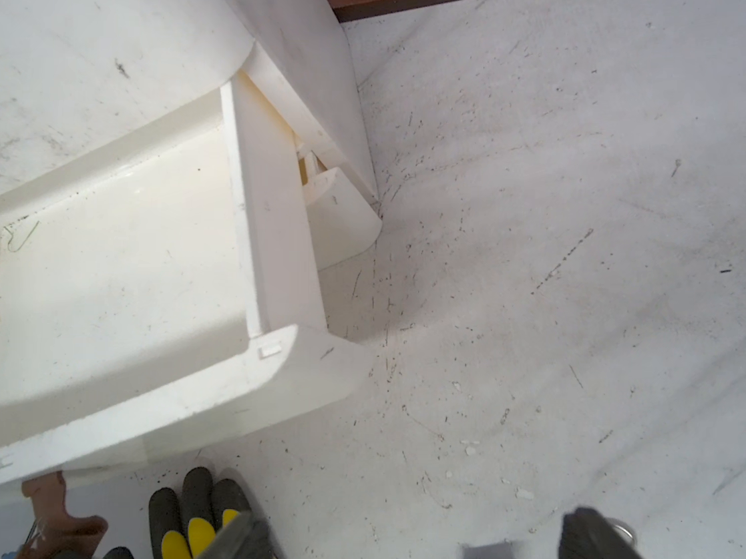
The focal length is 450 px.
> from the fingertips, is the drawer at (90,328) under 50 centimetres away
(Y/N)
Y
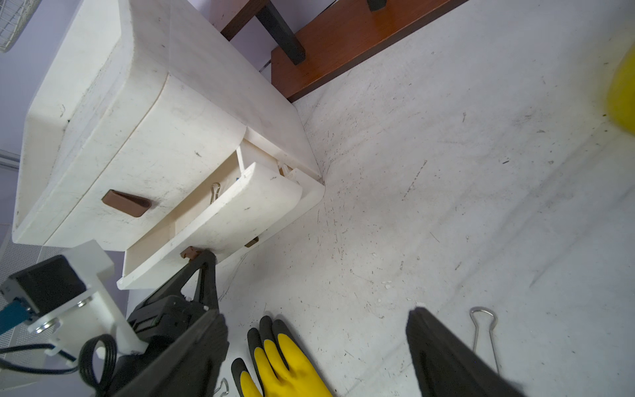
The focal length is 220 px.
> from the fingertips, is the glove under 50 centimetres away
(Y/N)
Y
